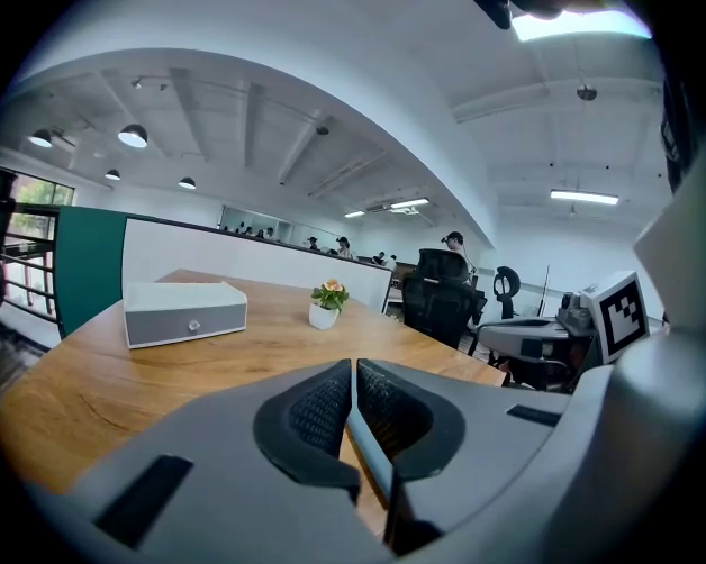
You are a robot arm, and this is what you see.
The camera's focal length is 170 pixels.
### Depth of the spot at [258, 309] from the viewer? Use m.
Looks like 0.51 metres.

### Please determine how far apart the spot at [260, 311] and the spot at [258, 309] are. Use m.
That's roughly 0.02 metres.

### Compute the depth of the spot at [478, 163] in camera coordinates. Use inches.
Around 89 inches.

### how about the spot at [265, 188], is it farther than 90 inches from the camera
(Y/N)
Y

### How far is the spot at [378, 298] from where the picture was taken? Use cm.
Approximately 142 centimetres.

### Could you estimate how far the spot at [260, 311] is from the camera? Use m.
Around 0.50 metres.

